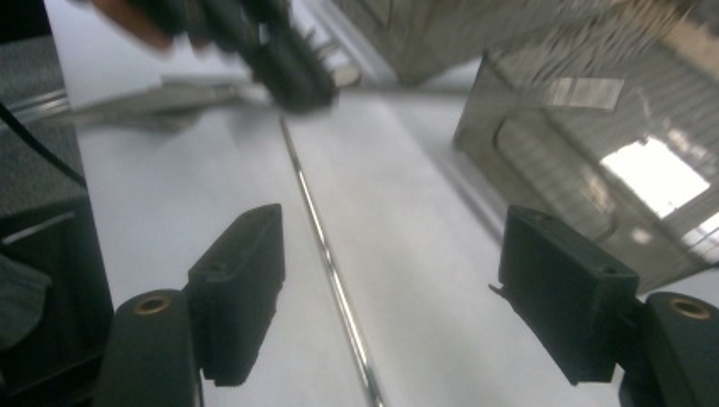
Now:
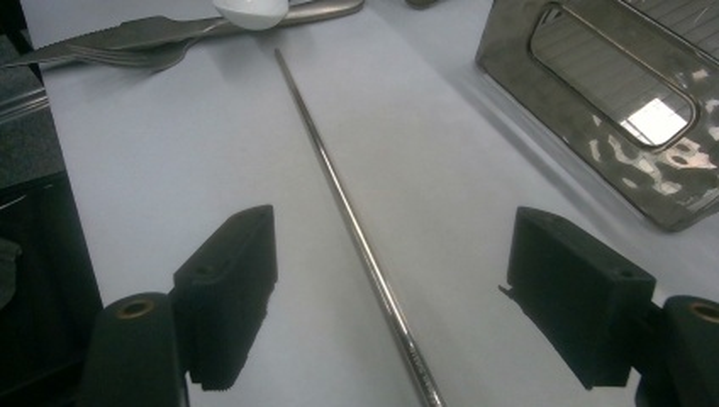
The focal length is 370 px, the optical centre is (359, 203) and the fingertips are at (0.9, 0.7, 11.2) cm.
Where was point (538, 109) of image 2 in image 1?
[504, 187]
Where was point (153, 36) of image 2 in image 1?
[173, 99]
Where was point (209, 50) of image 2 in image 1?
[222, 116]
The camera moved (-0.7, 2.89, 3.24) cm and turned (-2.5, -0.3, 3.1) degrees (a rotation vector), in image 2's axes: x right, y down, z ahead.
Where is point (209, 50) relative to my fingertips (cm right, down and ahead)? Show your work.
Same point in image 1: (222, 116)
Lens distortion: small
Corrected for the turn = (222, 116) rotated by (2.5, 0.3, -3.1) degrees = (218, 107)
Disparity in y = 107 - 50 = 57 px
Pixels from centre = 107 - 203 = -96 px
Depth = (focal length · move down - pixels from centre · move ahead) / disparity = (370 · 2.89 - (-96) · 3.24) / 57 = (1069.3 - (-311.04)) / 57 = 1380.34 / 57 = 24.2 cm
Right of the camera = (x - centre x) · depth / focal length = (209 - 359) · 24.2 / 370 = -9.8 cm
Down from the camera = (y - centre y) · depth / focal length = (50 - 203) · 24.2 / 370 = -10.0 cm
From the fingertips = (right, down, depth) - fingertips = (-9.8, -10.0, 24.2) - (0.9, 0.7, 11.2) = (-10.7, -10.7, 13.0) cm
Would closing now pinch that exact spot? no
